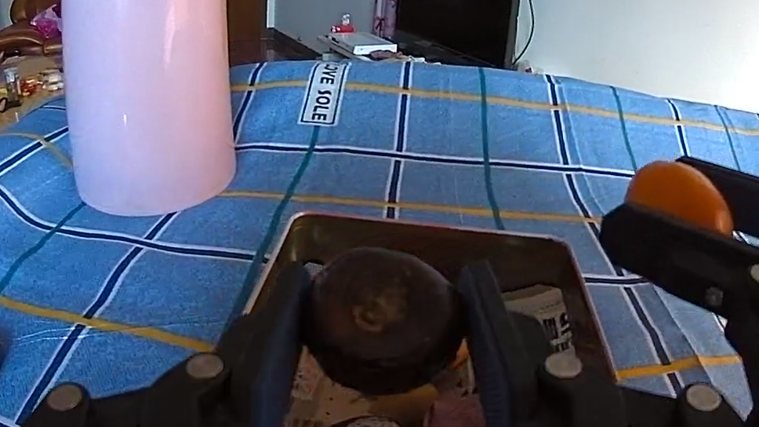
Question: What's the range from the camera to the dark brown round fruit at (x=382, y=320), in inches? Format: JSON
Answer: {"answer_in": 4}

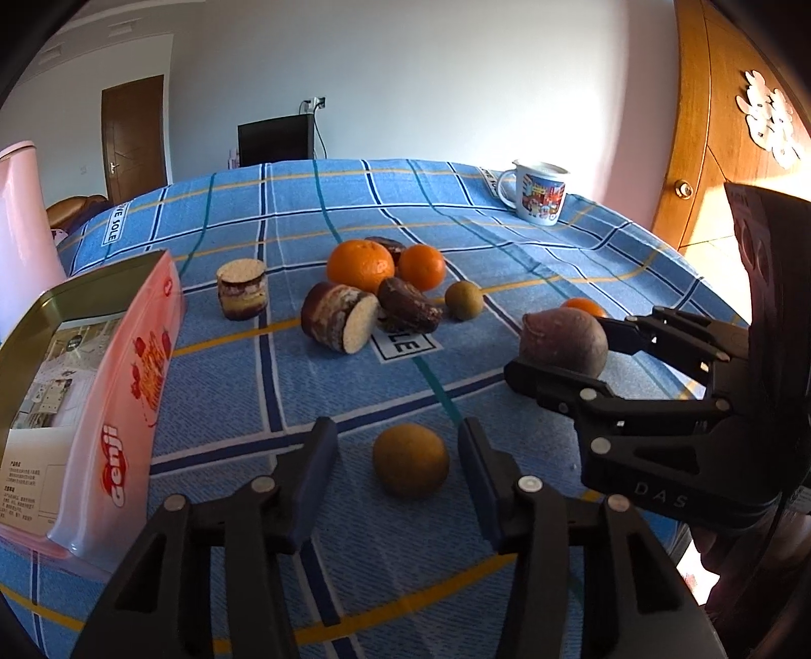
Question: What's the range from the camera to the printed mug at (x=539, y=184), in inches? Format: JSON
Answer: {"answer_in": 15}

